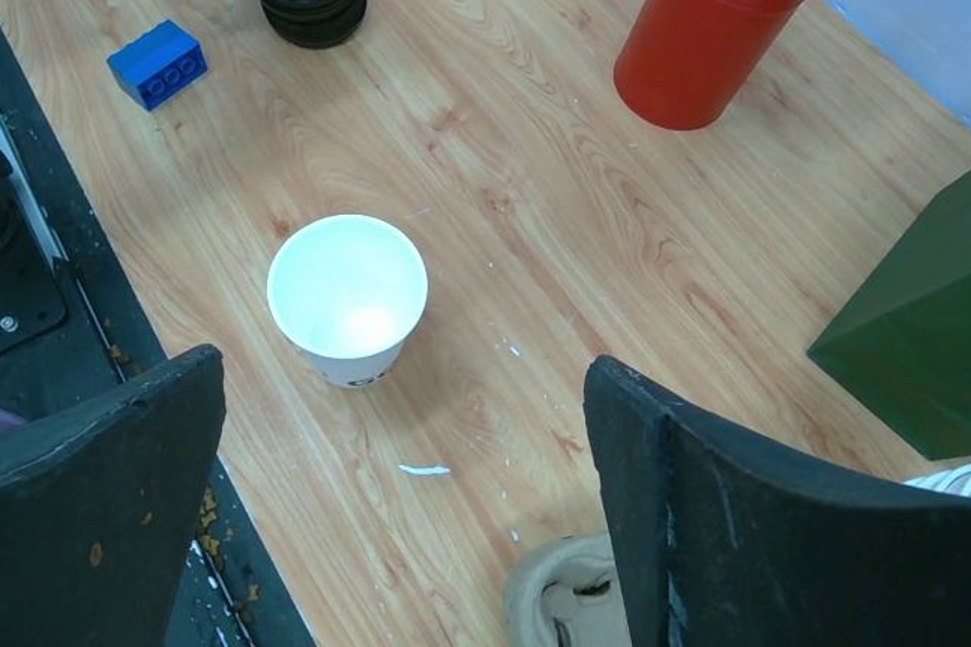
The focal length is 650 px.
On which side, left or right, of the fingers is the cup seen at (712, 20)? Should be right.
Along the approach axis only, how far from the fingertips to the cup seen at (712, 20)? 0.359 meters in the pointing direction.
